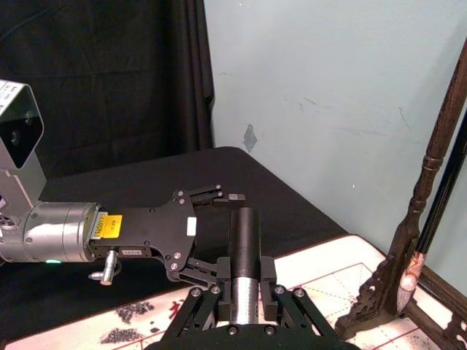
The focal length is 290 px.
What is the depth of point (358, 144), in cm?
41.4
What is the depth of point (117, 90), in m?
0.79
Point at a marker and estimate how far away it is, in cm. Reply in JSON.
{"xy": [244, 249], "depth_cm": 16.3}
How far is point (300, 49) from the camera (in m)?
0.48
